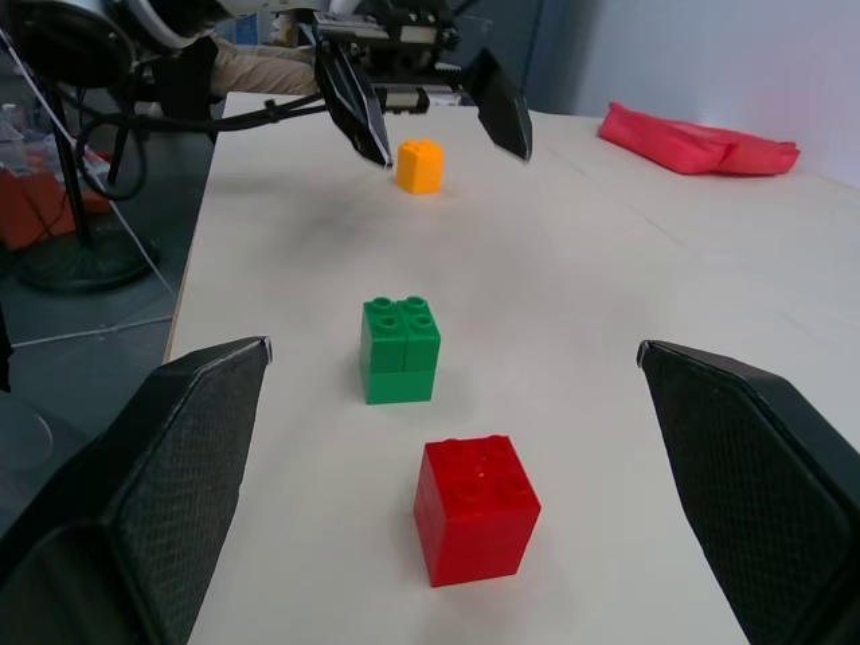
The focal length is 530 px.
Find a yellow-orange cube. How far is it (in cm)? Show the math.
Position in the image: (418, 165)
Opposite edges: (418, 194), (422, 139)
Size in the image = sqrt((422 - 418)^2 + (194 - 139)^2) = 55 px
Physical size ≈ 4.5 cm
Depth = focal length * physical size / size in the image = 530 * 4.5 / 55 = 43.4 cm
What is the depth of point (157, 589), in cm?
5.9
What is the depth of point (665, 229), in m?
0.475
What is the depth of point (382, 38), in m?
0.259
